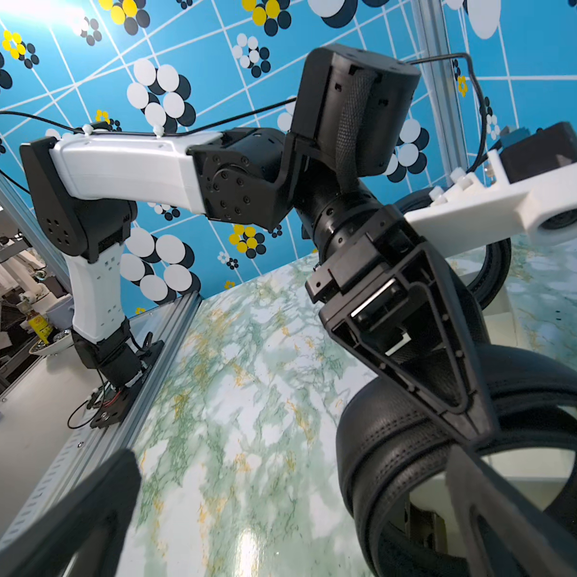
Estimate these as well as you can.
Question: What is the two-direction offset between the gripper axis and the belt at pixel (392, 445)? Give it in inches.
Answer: 1.9 inches to the right, 1.5 inches down

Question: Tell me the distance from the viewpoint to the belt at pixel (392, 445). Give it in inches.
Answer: 5.7 inches

